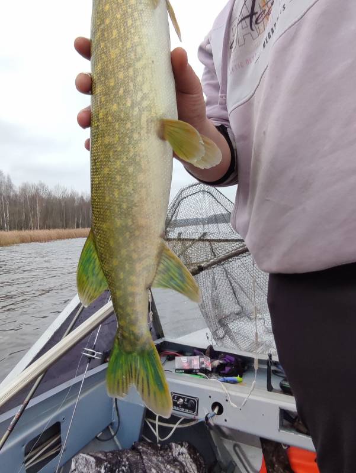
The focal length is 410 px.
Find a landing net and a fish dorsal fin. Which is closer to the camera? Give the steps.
Landing net: pixel (220, 269), depth ≈ 107.3 cm
Fish dorsal fin: pixel (90, 273), depth ≈ 49.8 cm
Compare the depths: 49.8 < 107.3
Answer: fish dorsal fin
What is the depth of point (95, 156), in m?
0.475
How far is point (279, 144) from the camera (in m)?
0.414
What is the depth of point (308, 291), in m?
0.401
